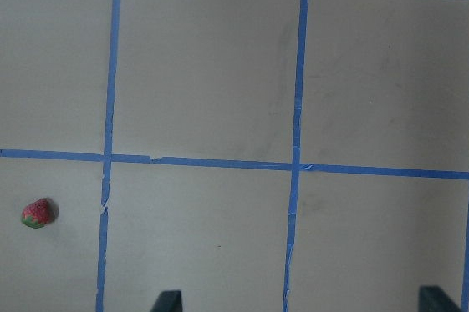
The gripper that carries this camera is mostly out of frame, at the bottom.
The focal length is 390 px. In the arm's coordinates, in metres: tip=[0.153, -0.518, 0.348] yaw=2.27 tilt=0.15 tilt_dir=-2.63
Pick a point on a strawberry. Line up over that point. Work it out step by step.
Strawberry: at (36, 213)
Where the gripper would land: (273, 214)
Gap right in the picture ~ -0.292 m
Gap up in the picture ~ 0.010 m
Picture right, in the arm's axes = (cos(yaw), sin(yaw)) = (cos(2.27), sin(2.27)) = (-0.644, 0.765)
Picture up, in the arm's axes = (-sin(yaw), cos(yaw)) = (-0.765, -0.644)
Move = gap right * picture right + gap up * picture up = -0.292 * (-0.644, 0.765) + 0.010 * (-0.765, -0.644) = (0.180, -0.230) m
Goal = tip + move = (0.153, -0.518) + (0.180, -0.230) = (0.333, -0.748) m
Distance to move = sqrt(0.180**2 + (-0.230)**2) = 0.292 m
Lined up before the move (within 0.02 m)? 0.292 >= 0.02, so no
